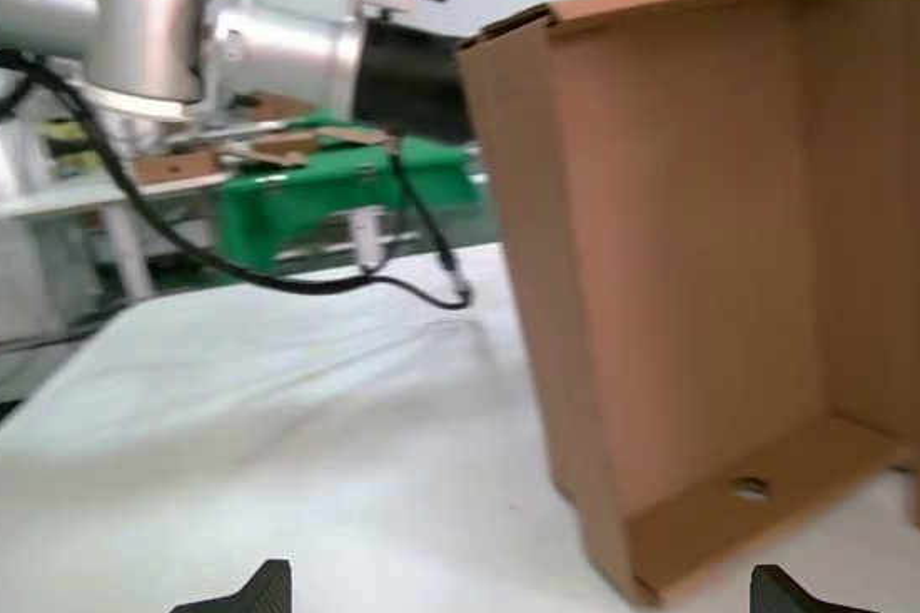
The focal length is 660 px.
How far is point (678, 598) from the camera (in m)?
0.274
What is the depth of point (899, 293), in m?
0.310
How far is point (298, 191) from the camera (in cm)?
162.6
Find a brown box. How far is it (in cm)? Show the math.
Position in the image: (693, 141)
Edge pixels: (522, 315), (907, 249)
Size in pixels = sqrt((907 - 522)**2 + (315 - 249)**2) = 391 px
True size ~ 18.2 cm
Distance = focal length * true size / size in pixels = 660 * 18.2 / 391 = 30.7 cm
